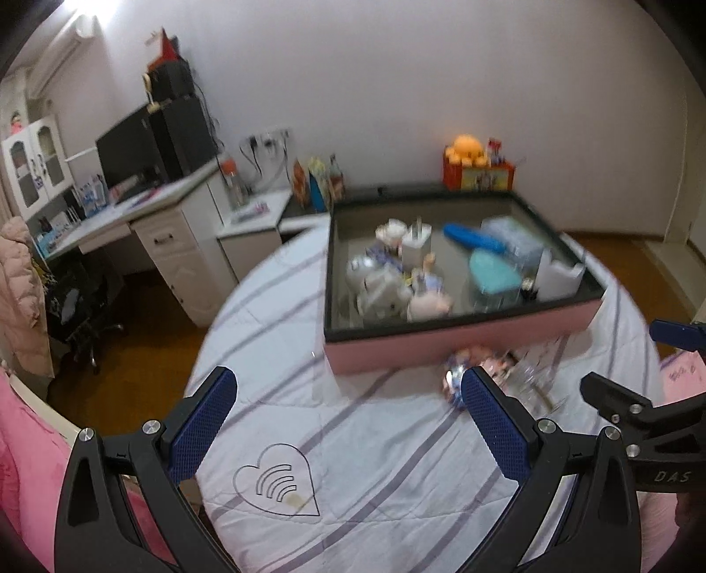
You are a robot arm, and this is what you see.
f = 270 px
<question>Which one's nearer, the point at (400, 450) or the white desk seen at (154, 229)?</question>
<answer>I'd say the point at (400, 450).</answer>
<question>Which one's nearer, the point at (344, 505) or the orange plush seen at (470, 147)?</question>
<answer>I'd say the point at (344, 505).</answer>
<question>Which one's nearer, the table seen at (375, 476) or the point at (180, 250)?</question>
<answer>I'd say the table seen at (375, 476).</answer>
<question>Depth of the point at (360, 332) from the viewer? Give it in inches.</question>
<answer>7.8 inches, roughly.</answer>
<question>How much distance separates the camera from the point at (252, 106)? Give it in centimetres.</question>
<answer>The depth is 104.8 centimetres.</answer>
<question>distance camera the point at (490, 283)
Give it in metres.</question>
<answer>About 0.237 metres.</answer>
